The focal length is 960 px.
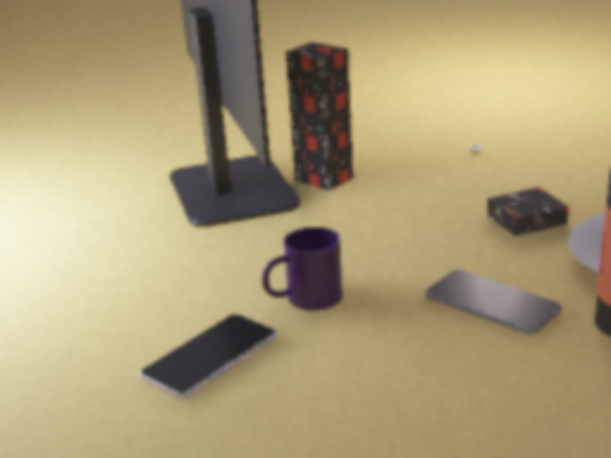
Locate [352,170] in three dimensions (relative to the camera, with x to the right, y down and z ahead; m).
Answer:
(0.072, -0.090, 1.498)

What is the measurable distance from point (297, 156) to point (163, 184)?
222 millimetres

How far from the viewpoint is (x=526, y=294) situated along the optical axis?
1154 millimetres

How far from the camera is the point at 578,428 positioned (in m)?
0.940

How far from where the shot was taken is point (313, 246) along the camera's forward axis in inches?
47.26

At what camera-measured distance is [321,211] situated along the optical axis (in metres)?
1.413

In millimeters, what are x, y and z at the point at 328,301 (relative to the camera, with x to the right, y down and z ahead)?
(27, 88, 1163)

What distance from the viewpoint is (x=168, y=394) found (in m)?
1.029

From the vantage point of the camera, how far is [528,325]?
1.093 metres

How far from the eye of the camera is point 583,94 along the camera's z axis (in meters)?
1.782

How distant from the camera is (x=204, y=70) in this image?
4.504 feet

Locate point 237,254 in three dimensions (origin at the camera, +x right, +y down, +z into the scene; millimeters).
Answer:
(-93, 34, 1309)

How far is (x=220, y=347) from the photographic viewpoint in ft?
3.581
